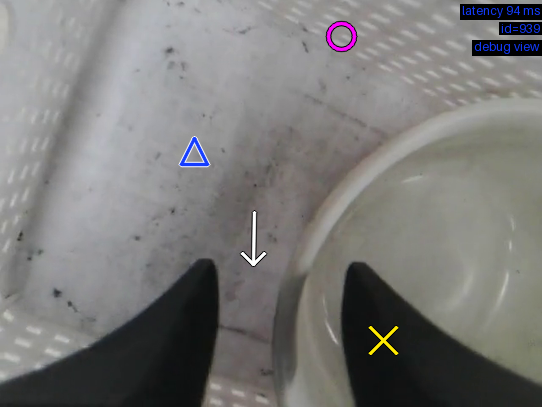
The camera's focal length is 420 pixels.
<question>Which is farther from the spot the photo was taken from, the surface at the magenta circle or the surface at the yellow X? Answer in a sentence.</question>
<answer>In this photo, of the surface at the magenta circle and the surface at the yellow X, the more distant one is the surface at the magenta circle.</answer>
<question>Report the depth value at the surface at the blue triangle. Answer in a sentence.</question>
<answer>From the viewpoint of this photo, the surface at the blue triangle is 5.8 in away.</answer>
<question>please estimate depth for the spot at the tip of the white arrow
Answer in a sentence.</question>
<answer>The spot at the tip of the white arrow sits 6.2 in from the camera.</answer>
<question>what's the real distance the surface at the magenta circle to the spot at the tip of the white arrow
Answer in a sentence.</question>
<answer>The surface at the magenta circle and the spot at the tip of the white arrow sit about 3.4 in from each other.</answer>
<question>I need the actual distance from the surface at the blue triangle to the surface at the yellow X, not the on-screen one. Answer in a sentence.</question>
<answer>In the real scene, the surface at the blue triangle and the surface at the yellow X are separated by 3.6 in, point to point.</answer>
